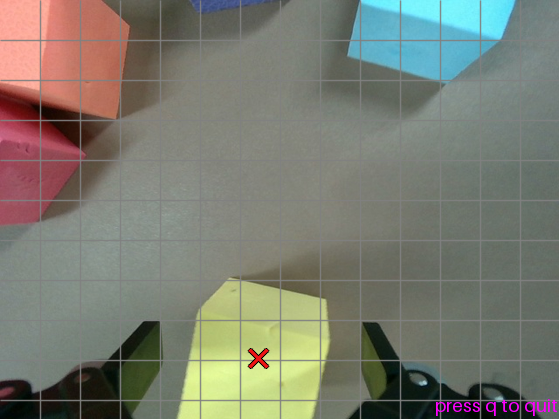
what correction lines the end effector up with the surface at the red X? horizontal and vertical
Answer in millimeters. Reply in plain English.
Roughly 0mm to the left and 3mm down.
